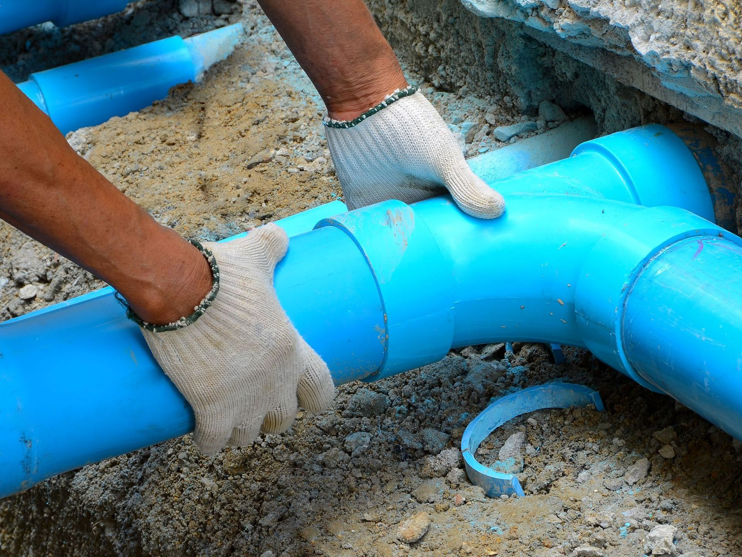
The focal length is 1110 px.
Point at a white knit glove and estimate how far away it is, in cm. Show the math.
Position in the image: (242, 351)
Edge pixels: (242, 238), (242, 445)
Apparent size = 445 - 238 = 207 px
Actual size ≈ 14.4 cm
Depth = focal length · actual size / apparent size = 1110 · 14.4 / 207 = 77.2 cm
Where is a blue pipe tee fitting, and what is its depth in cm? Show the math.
Position in the image: (403, 284)
Edge pixels: (379, 204), (426, 364)
Apparent size = √((426 - 379)² + (364 - 204)²) = 167 px
Actual size ≈ 12.6 cm
Depth = focal length · actual size / apparent size = 1110 · 12.6 / 167 = 83.7 cm
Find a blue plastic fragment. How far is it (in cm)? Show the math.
Position in the image: (507, 414)
Edge pixels: (466, 472), (570, 383)
Apparent size = √((570 - 466)² + (472 - 383)²) = 137 px
Actual size ≈ 11.0 cm
Depth = focal length · actual size / apparent size = 1110 · 11.0 / 137 = 89.1 cm
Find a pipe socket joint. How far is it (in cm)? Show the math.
Position in the image: (622, 275)
Edge pixels: (587, 347), (668, 206)
Apparent size = √((668 - 587)² + (347 - 206)²) = 163 px
Actual size ≈ 12.0 cm
Depth = focal length · actual size / apparent size = 1110 · 12.0 / 163 = 81.7 cm
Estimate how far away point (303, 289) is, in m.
0.81
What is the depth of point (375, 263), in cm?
82.0
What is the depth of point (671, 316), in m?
0.78
